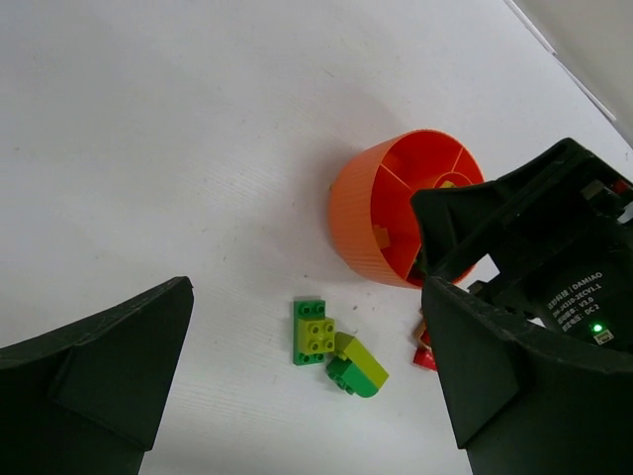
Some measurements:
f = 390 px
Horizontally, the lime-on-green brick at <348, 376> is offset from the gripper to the right.
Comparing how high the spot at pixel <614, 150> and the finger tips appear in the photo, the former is higher.
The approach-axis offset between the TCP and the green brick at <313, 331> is 86 mm.
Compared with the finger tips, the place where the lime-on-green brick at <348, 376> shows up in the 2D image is lower.
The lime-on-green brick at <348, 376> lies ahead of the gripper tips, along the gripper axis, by 58 mm.
